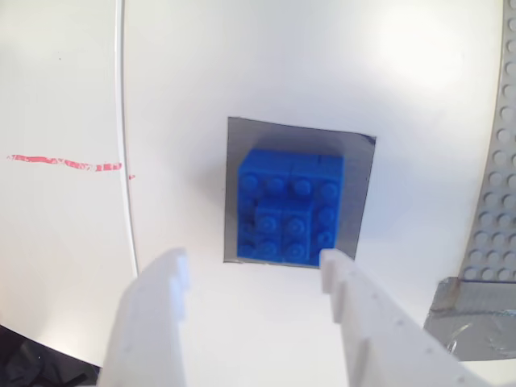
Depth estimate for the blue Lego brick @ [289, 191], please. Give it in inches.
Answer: 5.3 inches
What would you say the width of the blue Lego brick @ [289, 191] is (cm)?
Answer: 3.2 centimetres
